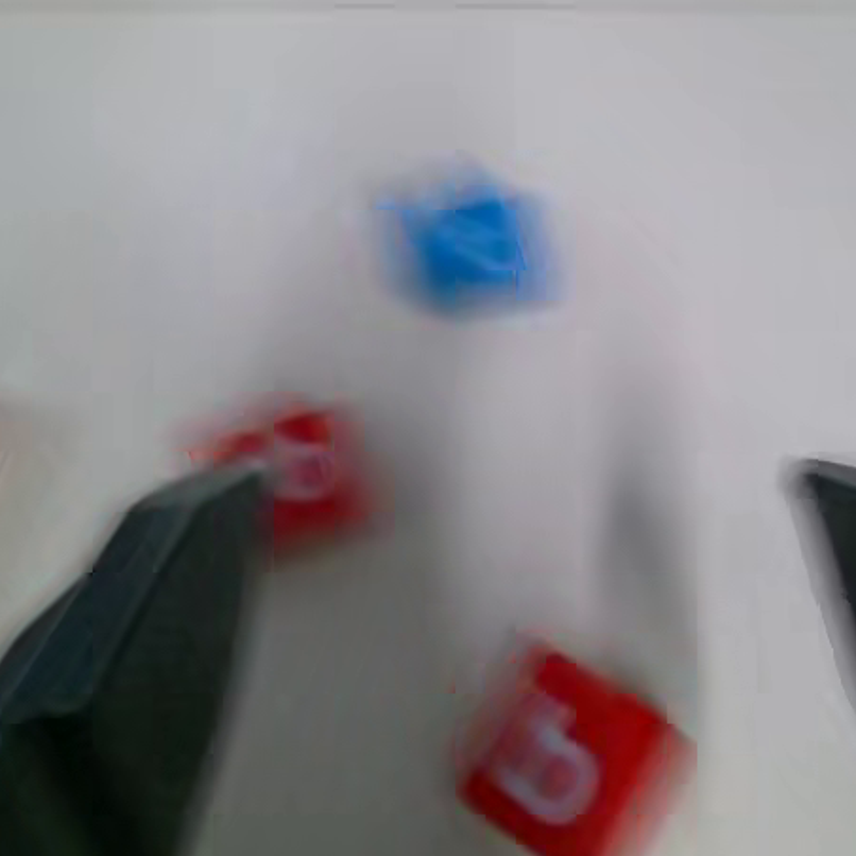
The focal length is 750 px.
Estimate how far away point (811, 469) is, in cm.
9.8
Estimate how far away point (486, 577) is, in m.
0.148
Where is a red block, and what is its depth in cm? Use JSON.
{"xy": [575, 770], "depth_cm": 12.3}
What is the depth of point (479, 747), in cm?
12.8
